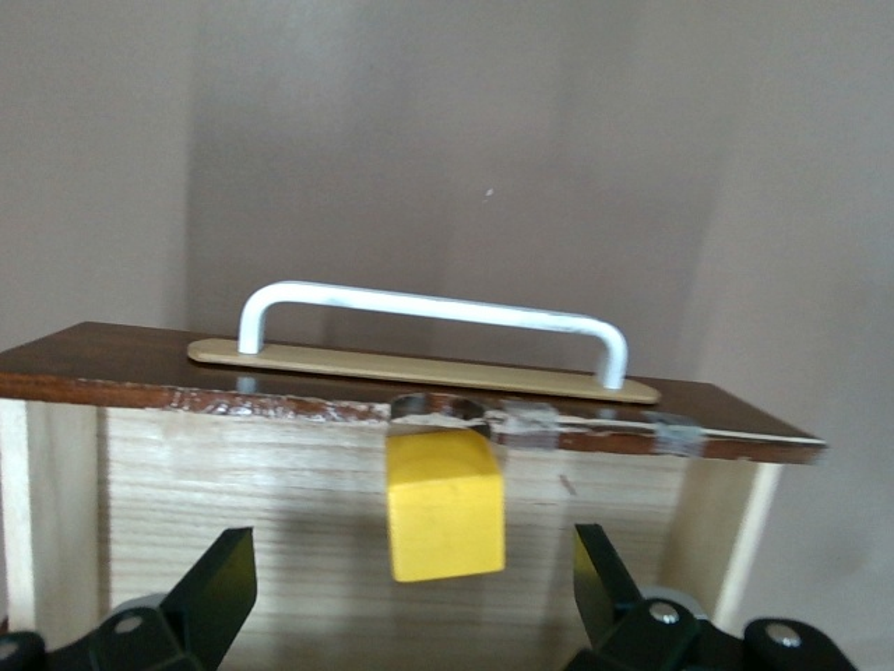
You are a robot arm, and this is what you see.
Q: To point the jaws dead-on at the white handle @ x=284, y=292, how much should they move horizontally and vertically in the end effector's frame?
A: Left 54 millimetres, up 71 millimetres.
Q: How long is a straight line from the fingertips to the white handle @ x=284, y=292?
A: Approximately 107 millimetres.
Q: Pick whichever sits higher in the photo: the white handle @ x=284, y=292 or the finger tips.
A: The white handle @ x=284, y=292.
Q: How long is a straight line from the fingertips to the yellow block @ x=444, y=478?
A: Approximately 59 millimetres.
